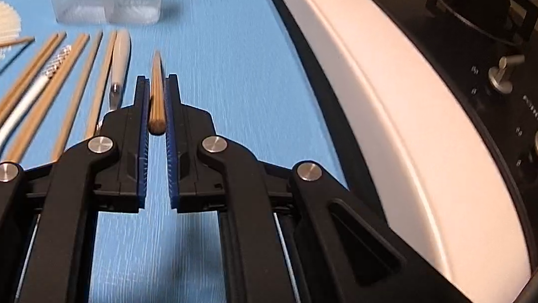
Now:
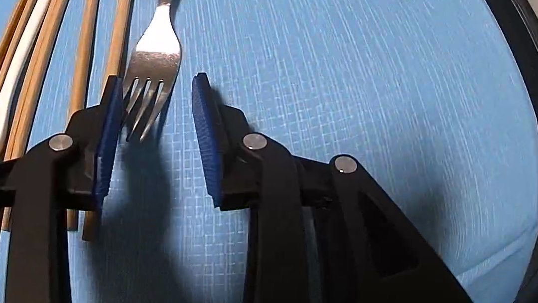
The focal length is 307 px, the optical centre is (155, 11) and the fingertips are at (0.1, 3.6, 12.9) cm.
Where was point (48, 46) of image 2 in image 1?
[38, 116]
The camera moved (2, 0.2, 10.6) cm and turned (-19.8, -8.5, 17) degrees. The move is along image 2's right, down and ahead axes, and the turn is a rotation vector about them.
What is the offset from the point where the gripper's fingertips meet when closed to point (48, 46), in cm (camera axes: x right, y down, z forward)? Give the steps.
Same point in image 1: (38, 116)
Lens distortion: large, but it mostly cancels out here
With the camera's turn undone = (38, 116) rotated by (19.8, 8.5, -17) degrees = (110, 25)
Parallax in x = 110 - 48 = 62 px
Pixels from centre = 110 - 155 = -45 px
Depth = (focal length × move right - pixels from centre × move ahead) / parallax = (307 × 2 - (-45) × 10.6) / 62 = (614 - (-477)) / 62 = 1091 / 62 = 17.6 cm
Right of the camera ≈ -6.5 cm
Down from the camera ≈ 2.1 cm
Offset = (right, down, depth) - fingertips = (-6.5, 2.1, 17.6) - (0.1, 3.6, 12.9) = (-6.6, -1.5, 4.7) cm
Between the fingers? no
